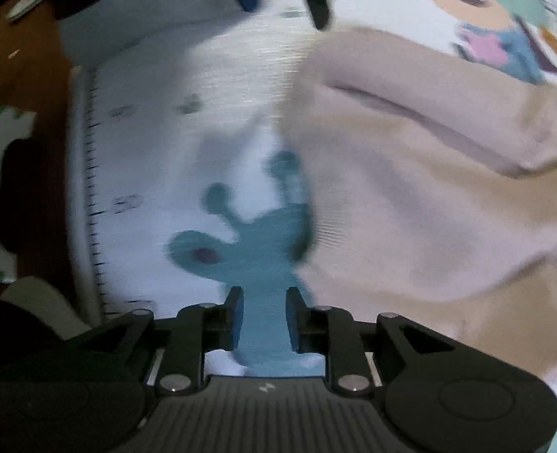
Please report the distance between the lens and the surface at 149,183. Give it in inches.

Depth: 10.3 in.

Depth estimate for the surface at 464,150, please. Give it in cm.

About 25.2 cm from the camera.

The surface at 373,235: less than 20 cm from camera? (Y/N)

N

